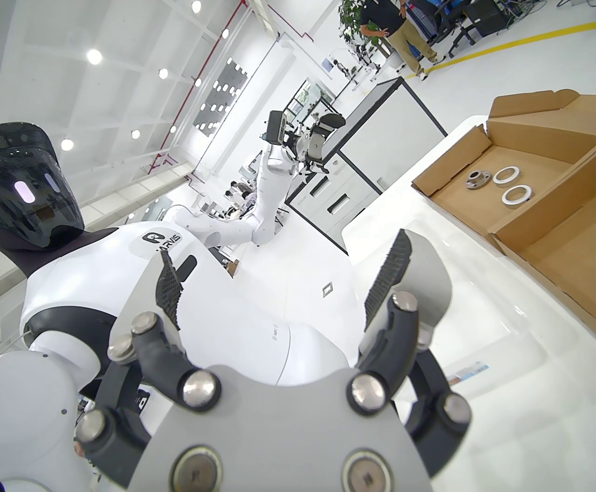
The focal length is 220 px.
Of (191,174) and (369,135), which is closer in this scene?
(369,135)

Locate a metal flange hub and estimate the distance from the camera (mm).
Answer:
(478,181), 496 mm

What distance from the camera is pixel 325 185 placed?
1065 millimetres

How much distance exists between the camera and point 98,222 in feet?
14.591

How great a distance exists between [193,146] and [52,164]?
6267 millimetres

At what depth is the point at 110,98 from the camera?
147.55 inches

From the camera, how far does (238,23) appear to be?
4.791 meters

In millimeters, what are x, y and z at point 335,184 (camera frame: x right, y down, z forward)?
(244, -266, 1059)

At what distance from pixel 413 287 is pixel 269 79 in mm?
6510

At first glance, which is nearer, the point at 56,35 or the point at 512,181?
the point at 512,181

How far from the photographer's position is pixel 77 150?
152.30 inches

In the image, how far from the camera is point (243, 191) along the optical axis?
4.318 m

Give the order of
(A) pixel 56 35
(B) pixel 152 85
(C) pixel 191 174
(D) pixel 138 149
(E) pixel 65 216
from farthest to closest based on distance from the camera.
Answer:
(C) pixel 191 174 → (D) pixel 138 149 → (B) pixel 152 85 → (A) pixel 56 35 → (E) pixel 65 216

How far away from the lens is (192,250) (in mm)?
438

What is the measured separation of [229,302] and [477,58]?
3.709 metres

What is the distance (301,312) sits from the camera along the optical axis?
2281mm

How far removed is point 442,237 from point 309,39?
6231 mm

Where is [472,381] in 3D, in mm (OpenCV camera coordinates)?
(272, 201, 296)
